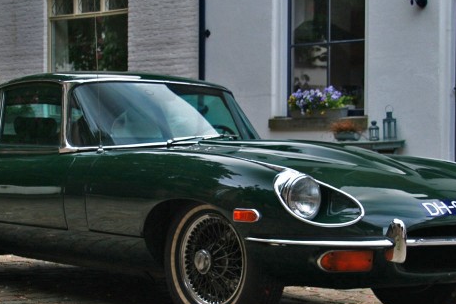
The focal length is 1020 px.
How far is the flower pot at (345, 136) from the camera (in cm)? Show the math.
Edges: (334, 136), (360, 136)
Physical size ≈ 29.8 cm
Size in pixels = 360 − 334 = 26 px
Depth = focal length × physical size / size in pixels = 1020 × 29.8 / 26 = 1169.1 cm
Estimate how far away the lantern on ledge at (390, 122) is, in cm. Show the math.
Edges: (389, 105), (390, 140)
Physical size ≈ 39.8 cm
Size in pixels = √((390 − 389)² + (140 − 105)²) = 35 px
Depth = focal length × physical size / size in pixels = 1020 × 39.8 / 35 = 1159.9 cm
